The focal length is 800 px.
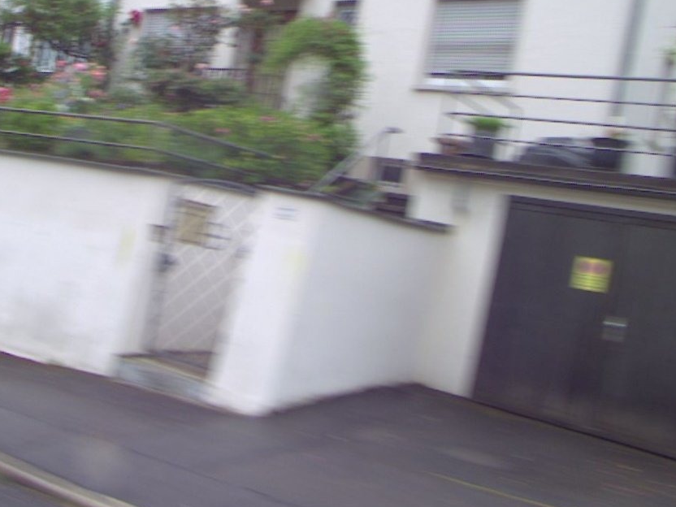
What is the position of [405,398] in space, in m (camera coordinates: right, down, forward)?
(0.62, 1.36, 8.04)

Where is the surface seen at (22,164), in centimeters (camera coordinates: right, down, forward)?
(-334, -91, 812)

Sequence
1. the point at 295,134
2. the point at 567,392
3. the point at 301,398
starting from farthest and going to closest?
the point at 295,134 → the point at 567,392 → the point at 301,398

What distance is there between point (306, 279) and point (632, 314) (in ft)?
10.8

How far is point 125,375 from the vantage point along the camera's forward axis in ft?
23.5

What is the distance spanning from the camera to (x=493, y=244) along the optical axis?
875 cm

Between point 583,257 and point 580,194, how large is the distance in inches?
23.5

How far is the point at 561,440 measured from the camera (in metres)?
7.57

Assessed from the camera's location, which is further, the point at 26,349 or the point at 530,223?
the point at 530,223

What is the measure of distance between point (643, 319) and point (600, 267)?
0.60m

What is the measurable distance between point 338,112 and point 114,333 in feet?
17.3

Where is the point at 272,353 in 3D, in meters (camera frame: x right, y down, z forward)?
(-0.56, 0.80, 6.68)

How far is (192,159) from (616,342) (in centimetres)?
444

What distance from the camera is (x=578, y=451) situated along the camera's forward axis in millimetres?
7228

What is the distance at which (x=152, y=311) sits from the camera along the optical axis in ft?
24.7

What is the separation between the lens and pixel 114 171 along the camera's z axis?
7.67 meters

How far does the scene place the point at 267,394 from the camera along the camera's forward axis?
6.61 meters

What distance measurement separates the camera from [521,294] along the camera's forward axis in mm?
8519

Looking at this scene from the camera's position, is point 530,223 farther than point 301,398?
Yes

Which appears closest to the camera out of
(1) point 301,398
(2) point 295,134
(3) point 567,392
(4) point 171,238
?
(1) point 301,398

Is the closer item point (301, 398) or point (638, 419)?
point (301, 398)

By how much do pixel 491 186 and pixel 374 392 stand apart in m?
2.46

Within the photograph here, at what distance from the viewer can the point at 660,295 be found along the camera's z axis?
25.9 ft
